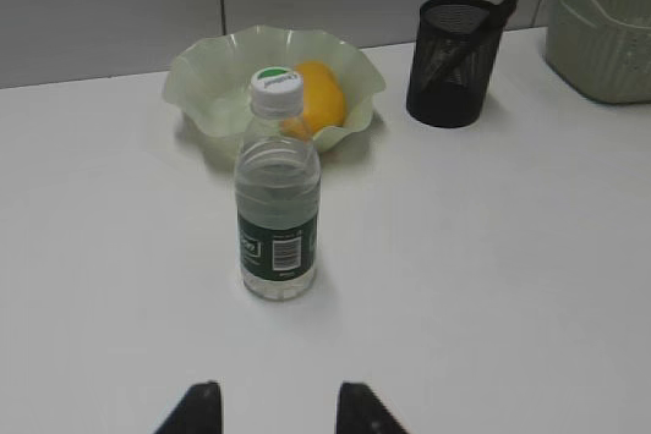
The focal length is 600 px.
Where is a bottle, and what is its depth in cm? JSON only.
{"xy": [277, 169], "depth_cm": 37.6}
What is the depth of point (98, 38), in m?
0.66
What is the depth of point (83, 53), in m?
0.67
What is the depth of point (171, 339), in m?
0.43
